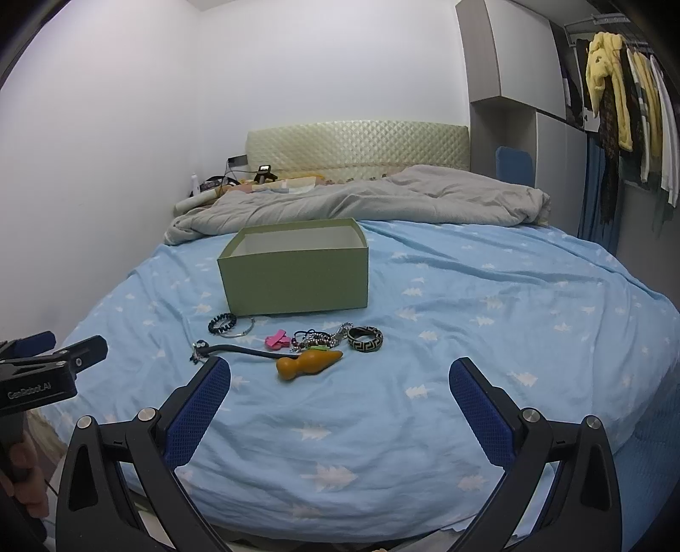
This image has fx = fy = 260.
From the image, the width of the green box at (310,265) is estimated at twenty-three centimetres.
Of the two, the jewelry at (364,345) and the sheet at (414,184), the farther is the sheet.
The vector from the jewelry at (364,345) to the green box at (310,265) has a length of fourteen centimetres.
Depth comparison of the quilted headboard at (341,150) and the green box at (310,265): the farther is the quilted headboard.
